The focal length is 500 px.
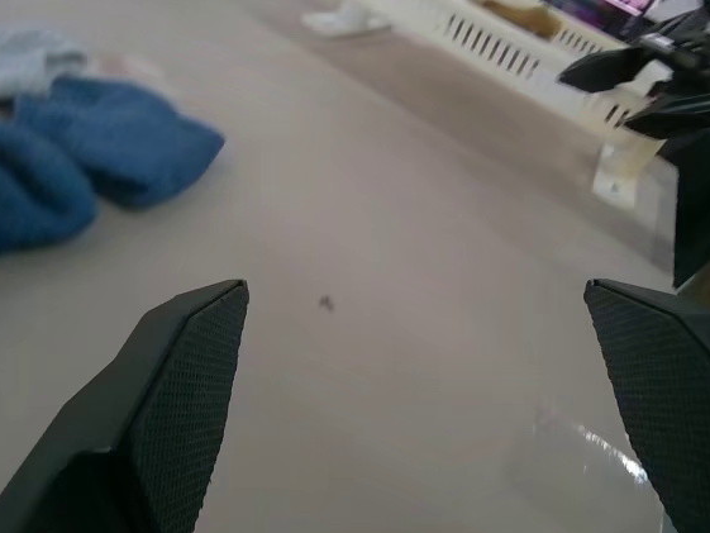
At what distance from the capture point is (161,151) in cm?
24.6

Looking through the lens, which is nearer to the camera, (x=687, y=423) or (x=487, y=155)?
(x=687, y=423)

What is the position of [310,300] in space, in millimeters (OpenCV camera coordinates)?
(-21, 16, 233)

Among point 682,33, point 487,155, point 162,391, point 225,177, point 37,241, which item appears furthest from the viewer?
point 487,155

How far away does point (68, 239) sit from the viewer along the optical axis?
211 millimetres

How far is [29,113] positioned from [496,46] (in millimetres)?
351

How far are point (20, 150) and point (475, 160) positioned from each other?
32.6 cm

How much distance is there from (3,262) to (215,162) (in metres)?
0.126

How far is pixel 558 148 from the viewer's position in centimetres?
51.4

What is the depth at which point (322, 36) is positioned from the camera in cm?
52.5

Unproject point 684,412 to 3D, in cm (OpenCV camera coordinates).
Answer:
(4.7, 2.1, 7.0)

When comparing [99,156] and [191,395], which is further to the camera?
[99,156]

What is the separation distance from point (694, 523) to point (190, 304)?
0.268 feet

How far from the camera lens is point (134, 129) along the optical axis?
0.820 feet

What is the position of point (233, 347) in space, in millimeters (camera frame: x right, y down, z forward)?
(-23, 15, 96)

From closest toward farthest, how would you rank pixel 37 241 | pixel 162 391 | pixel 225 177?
1. pixel 162 391
2. pixel 37 241
3. pixel 225 177

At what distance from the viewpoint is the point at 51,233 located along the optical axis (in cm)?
20.4

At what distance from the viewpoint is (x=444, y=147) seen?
0.419 metres

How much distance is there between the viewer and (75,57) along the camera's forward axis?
11.85 inches

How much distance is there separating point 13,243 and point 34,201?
2.0 cm

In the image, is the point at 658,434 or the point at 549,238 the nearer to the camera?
the point at 658,434

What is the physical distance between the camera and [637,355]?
82 mm

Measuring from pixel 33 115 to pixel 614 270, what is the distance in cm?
37.6
